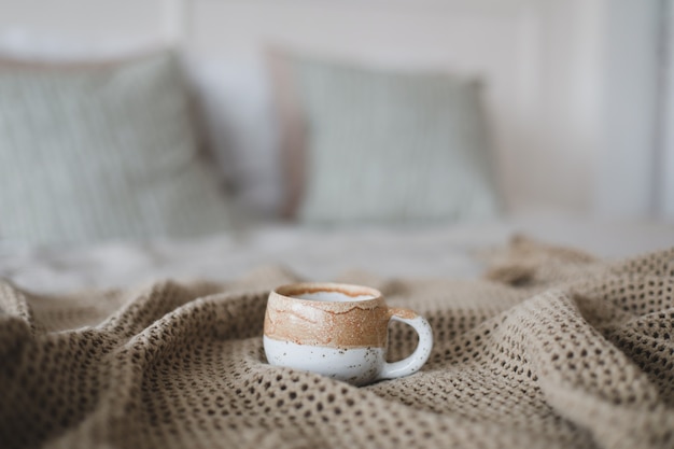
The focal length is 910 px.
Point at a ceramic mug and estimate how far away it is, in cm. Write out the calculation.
Pixel: (339, 333)
Edge pixels: (266, 318), (430, 350)
Apparent span = sqrt((430 - 266)^2 + (350 - 318)^2) = 167 px
Physical span ≈ 13.4 cm
Distance = focal length * physical span / apparent span = 910 * 13.4 / 167 = 73.0 cm
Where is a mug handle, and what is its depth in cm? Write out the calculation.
Pixel: (418, 352)
Edge pixels: (402, 376), (418, 314)
Apparent span = sqrt((418 - 402)^2 + (376 - 314)^2) = 64 px
Physical span ≈ 5.3 cm
Distance = focal length * physical span / apparent span = 910 * 5.3 / 64 = 75.4 cm
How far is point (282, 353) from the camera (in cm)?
73.2
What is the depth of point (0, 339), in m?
0.61
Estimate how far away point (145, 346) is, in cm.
71.8
